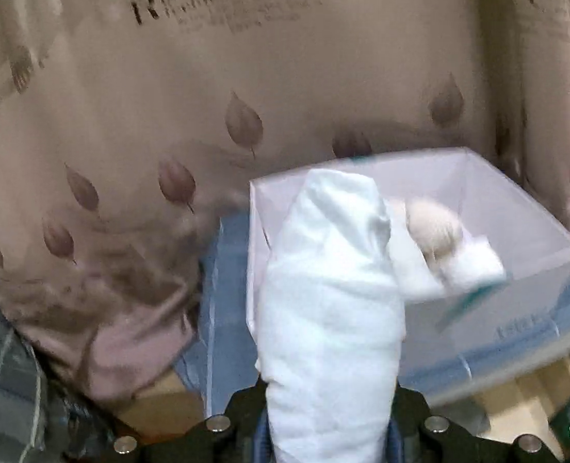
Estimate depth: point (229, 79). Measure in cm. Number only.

37.2

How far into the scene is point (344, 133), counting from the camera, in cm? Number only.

43.5

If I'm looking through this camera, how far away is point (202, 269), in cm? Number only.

59.3

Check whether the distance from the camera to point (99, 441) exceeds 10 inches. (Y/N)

Y

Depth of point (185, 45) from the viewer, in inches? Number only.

13.0

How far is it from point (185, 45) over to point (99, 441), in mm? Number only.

867

